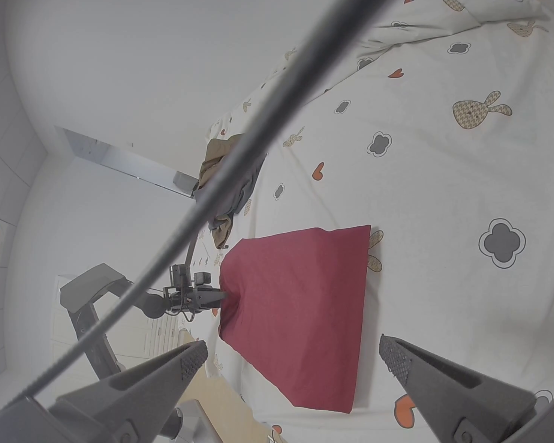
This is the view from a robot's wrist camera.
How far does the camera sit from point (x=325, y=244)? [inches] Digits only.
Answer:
9.1
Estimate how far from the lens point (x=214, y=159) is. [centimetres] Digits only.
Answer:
74.4
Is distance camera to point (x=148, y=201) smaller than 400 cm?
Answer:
yes
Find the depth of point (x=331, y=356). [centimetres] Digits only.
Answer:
18.0
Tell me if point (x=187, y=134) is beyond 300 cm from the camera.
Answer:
no
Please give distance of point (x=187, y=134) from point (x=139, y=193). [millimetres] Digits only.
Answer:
2090
